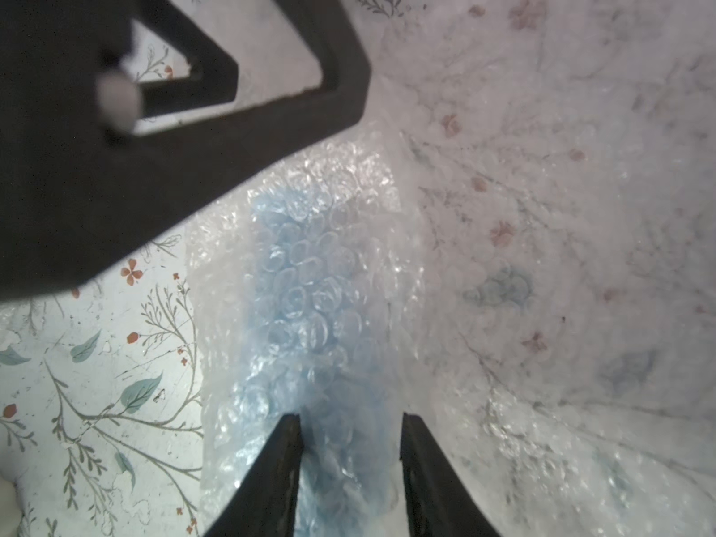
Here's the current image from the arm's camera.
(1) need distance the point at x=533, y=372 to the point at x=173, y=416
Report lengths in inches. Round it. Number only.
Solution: 8
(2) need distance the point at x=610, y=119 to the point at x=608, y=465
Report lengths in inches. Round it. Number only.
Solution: 6
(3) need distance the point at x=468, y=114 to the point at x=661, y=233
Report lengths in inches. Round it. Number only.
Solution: 4
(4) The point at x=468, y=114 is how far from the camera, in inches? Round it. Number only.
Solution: 6
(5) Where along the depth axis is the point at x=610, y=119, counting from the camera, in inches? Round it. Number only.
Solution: 6
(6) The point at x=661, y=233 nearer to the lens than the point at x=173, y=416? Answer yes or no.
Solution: Yes.
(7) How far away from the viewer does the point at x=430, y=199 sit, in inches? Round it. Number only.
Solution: 6
